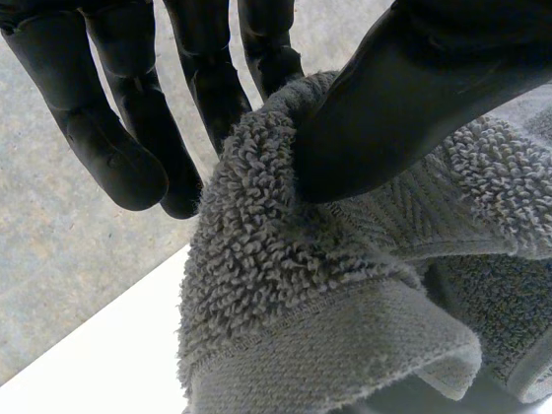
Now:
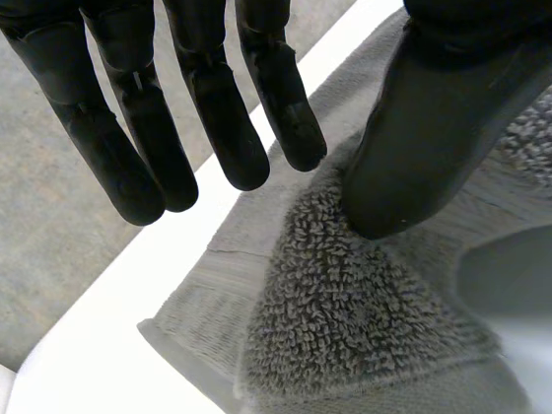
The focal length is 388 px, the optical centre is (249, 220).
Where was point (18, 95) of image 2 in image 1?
[33, 160]
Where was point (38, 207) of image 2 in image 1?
[27, 261]
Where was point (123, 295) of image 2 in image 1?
[85, 362]
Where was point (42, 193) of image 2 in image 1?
[33, 249]
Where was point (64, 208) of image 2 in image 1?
[50, 266]
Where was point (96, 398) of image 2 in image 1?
out of view
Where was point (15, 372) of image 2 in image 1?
out of view
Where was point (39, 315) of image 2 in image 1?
[1, 365]
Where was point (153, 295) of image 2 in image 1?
[111, 370]
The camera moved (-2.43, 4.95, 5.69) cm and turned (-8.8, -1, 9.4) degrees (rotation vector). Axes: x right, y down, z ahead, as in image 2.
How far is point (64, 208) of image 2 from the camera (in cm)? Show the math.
Same point in image 1: (50, 266)
Lens distortion: small
Without the rotation = (50, 266) rotated by (8.8, 1, -9.4) degrees = (66, 237)
Disparity in y = 237 - 208 = 29 px
Pixels from centre = 237 - 220 = 17 px
Depth = (focal length * move down - pixels from centre * move ahead) / disparity = (388 * 4.95 - 17 * 5.69) / 29 = (1920.6 - 96.73) / 29 = 1823.87 / 29 = 62.9 cm
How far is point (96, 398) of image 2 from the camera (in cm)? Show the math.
Same point in image 1: out of view, so can't triangulate
Estimated depth ~ 36.5 cm
